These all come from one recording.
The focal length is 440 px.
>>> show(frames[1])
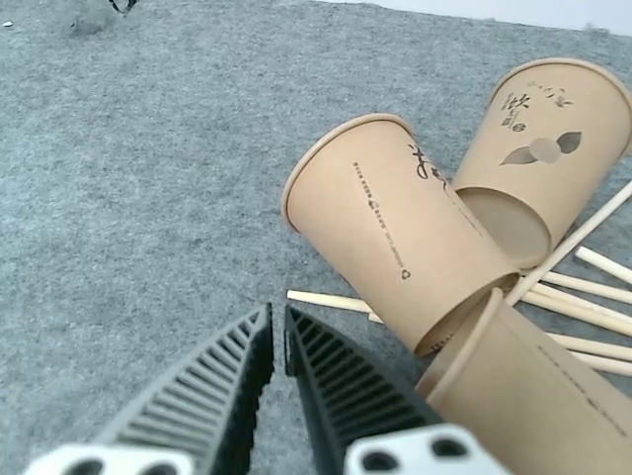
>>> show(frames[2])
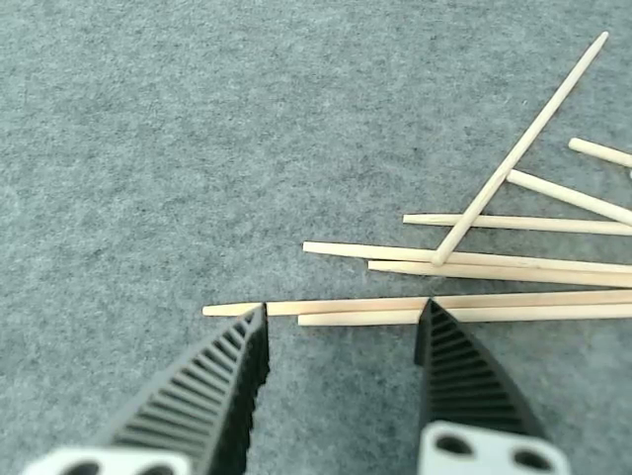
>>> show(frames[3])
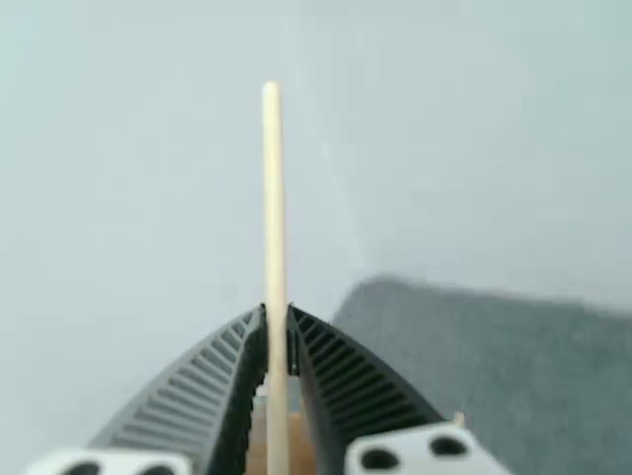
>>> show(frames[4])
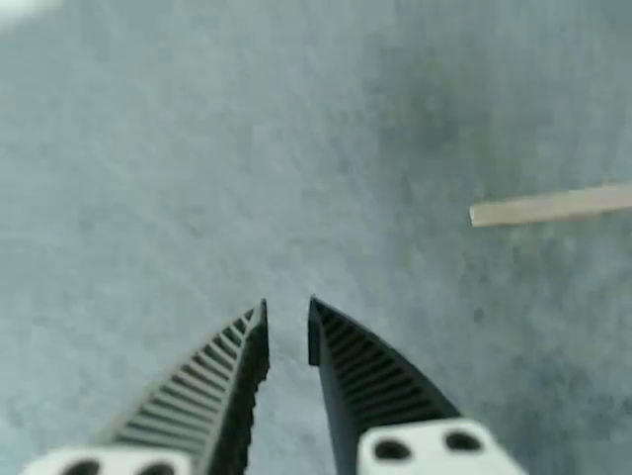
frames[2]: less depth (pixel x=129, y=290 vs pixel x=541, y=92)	Pixel x=129, y=290
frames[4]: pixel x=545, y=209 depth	30.5 cm
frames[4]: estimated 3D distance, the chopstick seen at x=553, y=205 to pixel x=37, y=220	41.5 cm
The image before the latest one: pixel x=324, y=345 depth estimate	10.9 cm
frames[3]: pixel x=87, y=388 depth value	47.2 cm
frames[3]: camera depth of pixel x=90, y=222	47.3 cm
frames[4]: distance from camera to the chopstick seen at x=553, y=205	30.4 cm
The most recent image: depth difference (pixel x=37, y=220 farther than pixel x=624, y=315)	11.1 cm
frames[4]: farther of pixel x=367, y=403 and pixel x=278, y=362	Pixel x=278, y=362
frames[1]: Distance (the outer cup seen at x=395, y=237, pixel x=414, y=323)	3.2 cm
